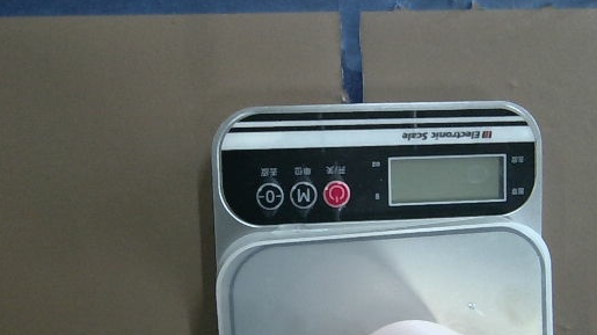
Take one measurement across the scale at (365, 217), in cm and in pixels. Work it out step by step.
True span ≈ 14.3 cm
Edges: (217, 294), (549, 283)
Span in pixels = √((549 − 217)² + (294 − 283)²) = 332 px
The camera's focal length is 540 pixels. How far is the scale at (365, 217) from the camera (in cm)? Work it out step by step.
Depth = focal length × true span / span in pixels = 540 × 14.3 / 332 = 23.3 cm
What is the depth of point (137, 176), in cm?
24.7
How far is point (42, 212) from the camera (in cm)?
24.3
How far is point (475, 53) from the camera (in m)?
0.261
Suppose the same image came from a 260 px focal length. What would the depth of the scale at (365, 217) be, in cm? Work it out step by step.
Depth = focal length × true span / span in pixels = 260 × 14.3 / 332 = 11.2 cm
